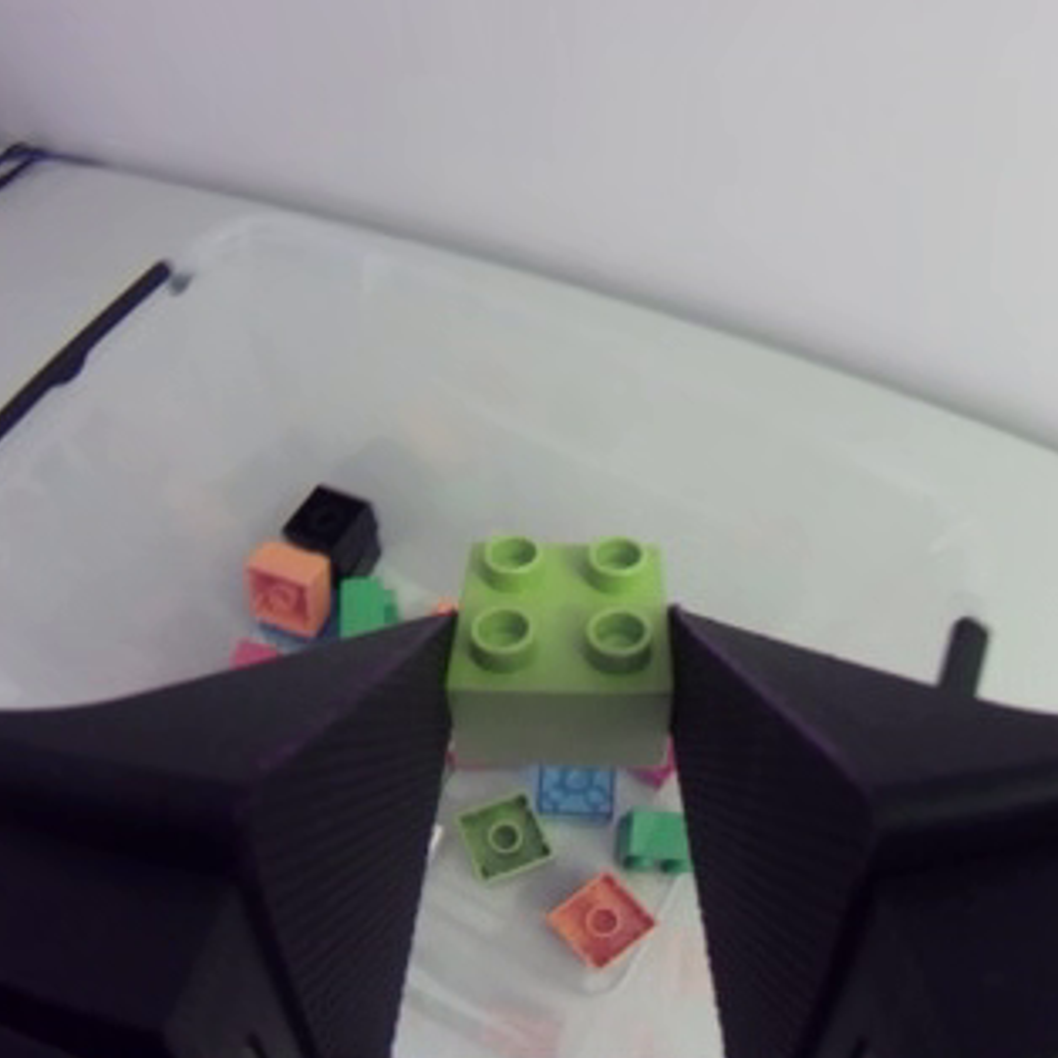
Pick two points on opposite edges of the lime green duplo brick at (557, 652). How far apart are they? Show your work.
Actual size ≈ 3.4 cm
Edge pixels: (557, 544), (557, 766)
Size in the image = 766 - 544 = 222 px
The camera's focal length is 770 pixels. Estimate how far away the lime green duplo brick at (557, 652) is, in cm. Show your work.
Depth = focal length * actual size / size in the image = 770 * 3.4 / 222 = 11.8 cm
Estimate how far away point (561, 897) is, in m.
0.28
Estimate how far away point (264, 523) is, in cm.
38.5
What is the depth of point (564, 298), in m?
0.50
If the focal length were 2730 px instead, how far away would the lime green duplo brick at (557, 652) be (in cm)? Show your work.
Depth = focal length * actual size / size in the image = 2730 * 3.4 / 222 = 41.8 cm
